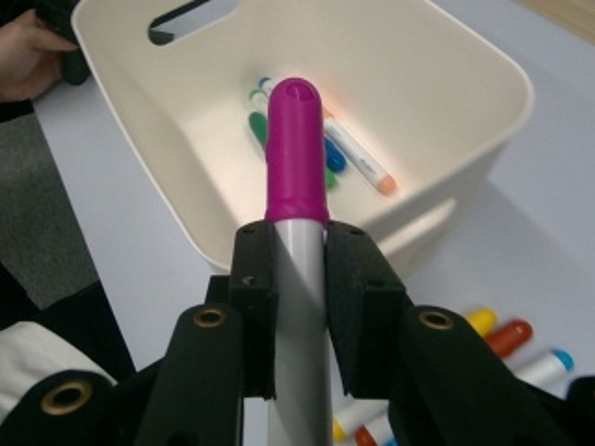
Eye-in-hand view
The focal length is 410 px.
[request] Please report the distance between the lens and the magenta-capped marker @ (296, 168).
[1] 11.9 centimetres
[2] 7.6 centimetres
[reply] [1] 11.9 centimetres
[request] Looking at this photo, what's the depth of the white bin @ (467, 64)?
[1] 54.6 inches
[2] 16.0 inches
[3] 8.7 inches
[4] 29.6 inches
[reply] [3] 8.7 inches
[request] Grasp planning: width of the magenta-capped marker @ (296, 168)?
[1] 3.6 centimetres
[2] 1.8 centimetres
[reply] [2] 1.8 centimetres
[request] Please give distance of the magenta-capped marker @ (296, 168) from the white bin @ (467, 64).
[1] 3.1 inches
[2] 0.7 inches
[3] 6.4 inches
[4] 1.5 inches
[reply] [3] 6.4 inches
